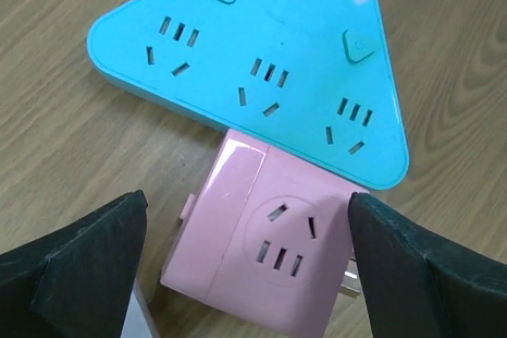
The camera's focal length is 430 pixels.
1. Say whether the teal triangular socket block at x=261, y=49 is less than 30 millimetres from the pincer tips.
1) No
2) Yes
1)
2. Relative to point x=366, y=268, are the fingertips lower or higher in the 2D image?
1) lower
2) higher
2)
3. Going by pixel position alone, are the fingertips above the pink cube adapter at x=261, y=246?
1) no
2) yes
2)
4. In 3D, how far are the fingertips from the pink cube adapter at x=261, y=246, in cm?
1.8 centimetres
